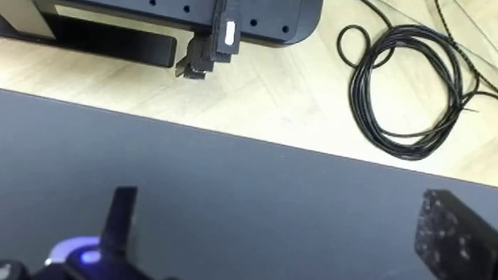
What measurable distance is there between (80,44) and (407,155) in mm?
898

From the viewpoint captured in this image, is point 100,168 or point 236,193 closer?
point 100,168

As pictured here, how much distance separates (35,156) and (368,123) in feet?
3.64

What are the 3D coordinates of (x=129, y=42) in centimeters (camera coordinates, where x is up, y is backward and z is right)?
(24.3, -126.6, -29.7)

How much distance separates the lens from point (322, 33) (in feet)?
4.58

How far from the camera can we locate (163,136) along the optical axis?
1.536 ft

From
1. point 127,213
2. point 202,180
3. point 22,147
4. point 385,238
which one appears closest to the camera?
point 127,213

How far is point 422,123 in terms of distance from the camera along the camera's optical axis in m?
1.47

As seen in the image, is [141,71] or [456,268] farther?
[141,71]

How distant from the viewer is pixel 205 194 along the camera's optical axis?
48.1cm

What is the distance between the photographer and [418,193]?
542 millimetres

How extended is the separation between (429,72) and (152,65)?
73.9 centimetres

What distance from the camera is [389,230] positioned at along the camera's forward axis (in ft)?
1.75

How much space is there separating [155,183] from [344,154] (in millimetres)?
1037

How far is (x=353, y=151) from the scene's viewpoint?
4.761ft

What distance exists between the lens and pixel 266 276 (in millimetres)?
500

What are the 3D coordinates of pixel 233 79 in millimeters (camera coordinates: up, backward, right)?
(159, -1364, -43)
